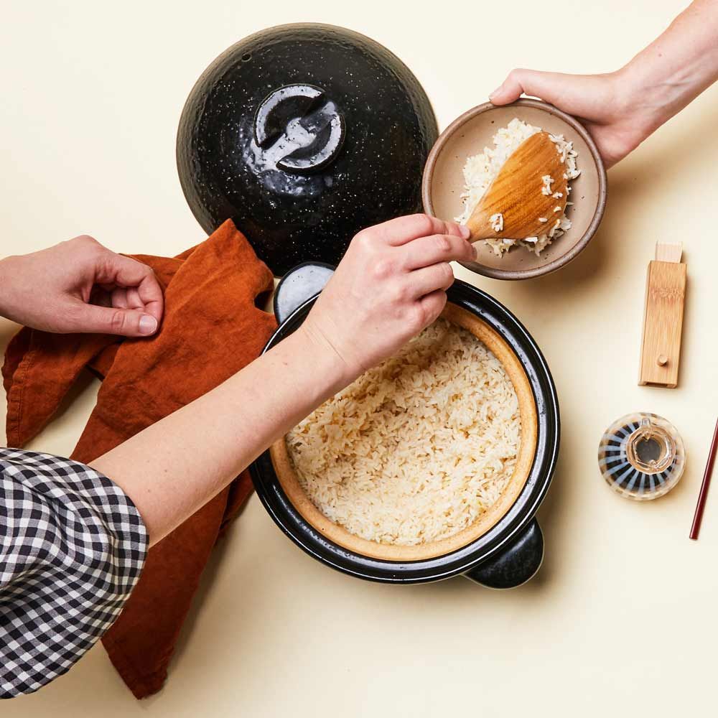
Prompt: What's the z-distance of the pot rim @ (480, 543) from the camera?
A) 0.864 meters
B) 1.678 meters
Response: A) 0.864 meters

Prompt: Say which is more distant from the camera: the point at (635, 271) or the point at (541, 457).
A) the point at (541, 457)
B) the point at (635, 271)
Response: B) the point at (635, 271)

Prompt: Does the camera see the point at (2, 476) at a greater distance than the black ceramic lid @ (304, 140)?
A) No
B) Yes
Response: A) No

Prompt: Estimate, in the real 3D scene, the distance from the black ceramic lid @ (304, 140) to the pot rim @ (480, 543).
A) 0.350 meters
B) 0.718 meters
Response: A) 0.350 meters

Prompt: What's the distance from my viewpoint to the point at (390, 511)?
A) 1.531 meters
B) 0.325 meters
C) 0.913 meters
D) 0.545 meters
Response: C) 0.913 meters

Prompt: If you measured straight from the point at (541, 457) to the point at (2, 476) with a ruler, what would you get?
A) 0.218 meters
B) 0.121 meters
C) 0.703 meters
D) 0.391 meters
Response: D) 0.391 meters

